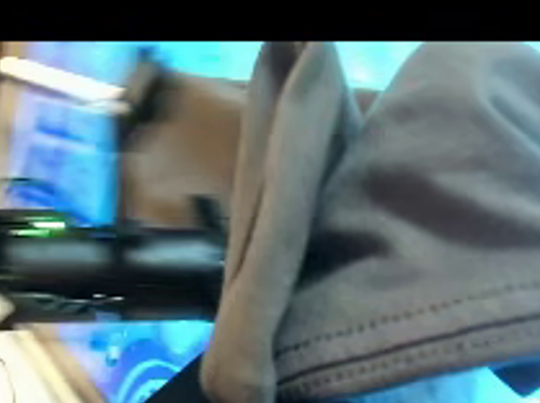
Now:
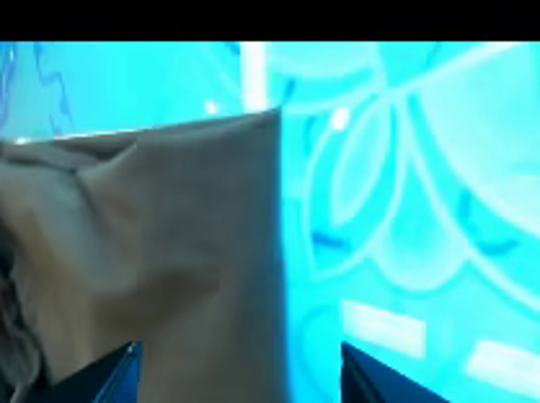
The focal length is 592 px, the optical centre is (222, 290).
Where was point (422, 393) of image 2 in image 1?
on the gripper
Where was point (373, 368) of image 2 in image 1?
on the gripper
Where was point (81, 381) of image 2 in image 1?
on the gripper
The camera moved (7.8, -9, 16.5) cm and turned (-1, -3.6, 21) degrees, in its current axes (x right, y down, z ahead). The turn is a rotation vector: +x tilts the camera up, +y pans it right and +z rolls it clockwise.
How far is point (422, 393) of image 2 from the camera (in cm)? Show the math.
Match in image 1: it moves with the camera, so can't triangulate
Depth ≈ 13.1 cm
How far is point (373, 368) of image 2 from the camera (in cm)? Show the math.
Match in image 1: it moves with the camera, so can't triangulate
Depth ≈ 14.6 cm
